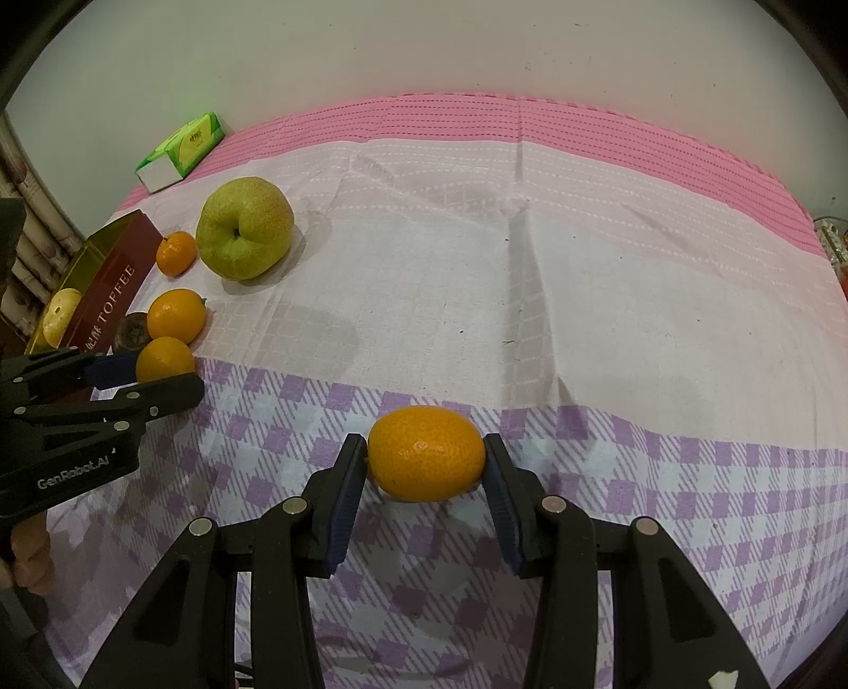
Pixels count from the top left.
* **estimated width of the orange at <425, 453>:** 3.9cm
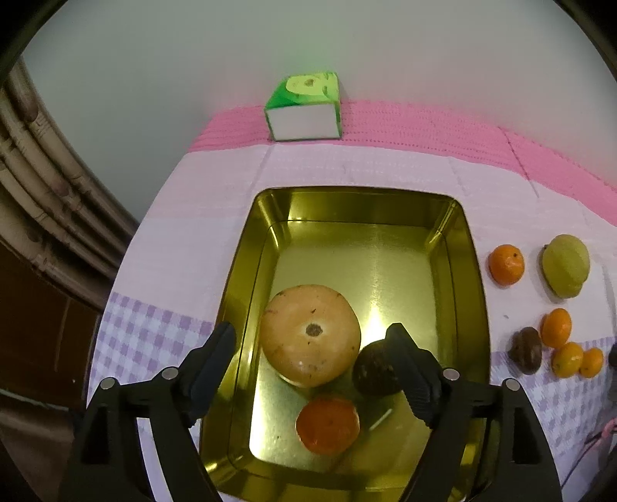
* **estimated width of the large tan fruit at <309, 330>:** 6.1cm
